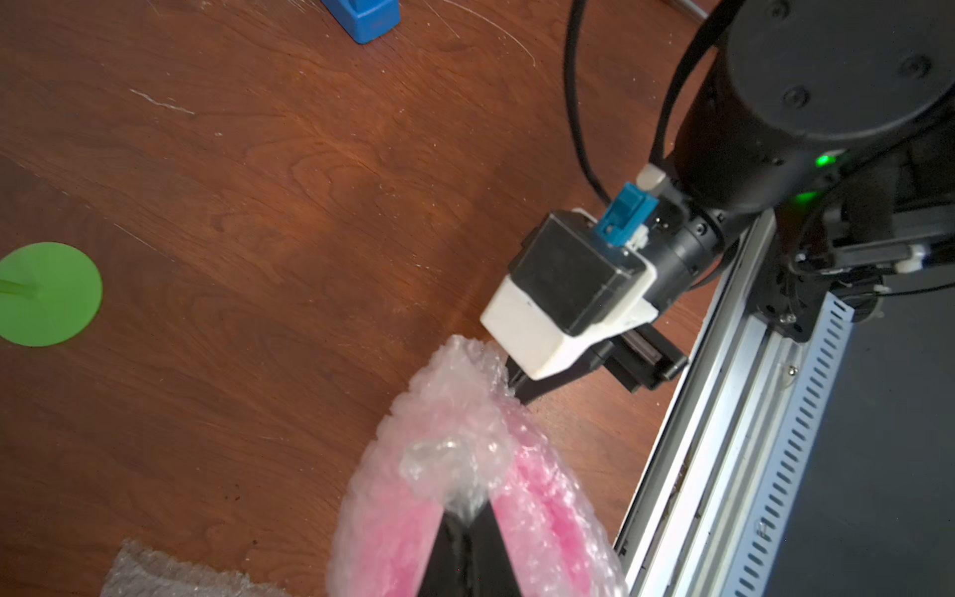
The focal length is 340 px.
Operator: What's the approach-axis offset to the bubble wrap seen at 147,573 from the fingertips?
1: 0.107 metres 2: 0.069 metres
Robot: 2
Operator: What planar move lines the claw up with the bubble wrap seen at 147,573, no forward motion?
1: 0.230 metres to the left and 0.178 metres down 2: 0.230 metres to the right and 0.178 metres down 3: 0.230 metres to the left and 0.178 metres up 4: 0.230 metres to the right and 0.178 metres up
Robot: 1
